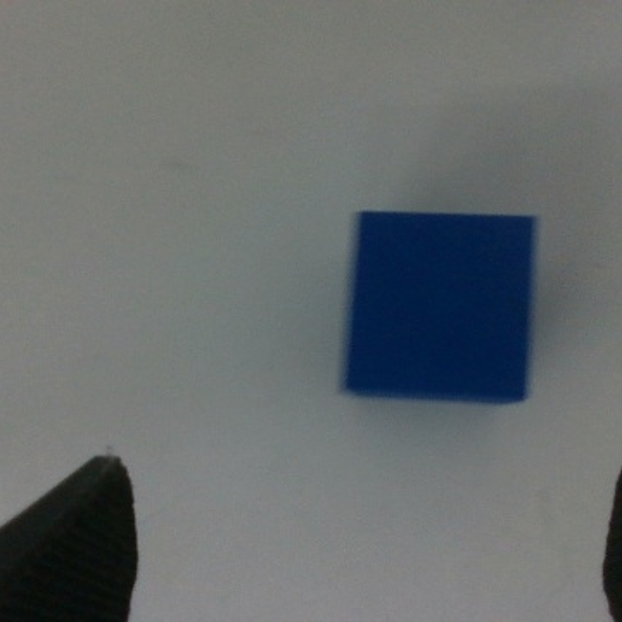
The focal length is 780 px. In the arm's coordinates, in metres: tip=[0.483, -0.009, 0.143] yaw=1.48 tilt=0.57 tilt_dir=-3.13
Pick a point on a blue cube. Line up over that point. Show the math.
Blue cube: at (443, 266)
Going straight down, the gripper lands at: (374, 505)
Error right in the image ≈ 0.019 m
Error up in the image ≈ 0.063 m
Image right, in the arm's axes = (cos(yaw), sin(yaw)) = (cos(1.48), sin(1.48)) = (0.091, 0.996)
Image up, in the arm's axes = (-sin(yaw), cos(yaw)) = (-0.996, 0.091)
Move = error right × image right + error up × image up = 0.019 × (0.091, 0.996) + 0.063 × (-0.996, 0.091) = (-0.061, 0.025) m
Goal = tip + move = (0.483, -0.009) + (-0.061, 0.025) = (0.422, 0.016) m
Length of the move = √((-0.061)² + 0.025²) = 0.066 m
Lined up to begin with (within 0.02 m)? 0.066 ≥ 0.02, so no
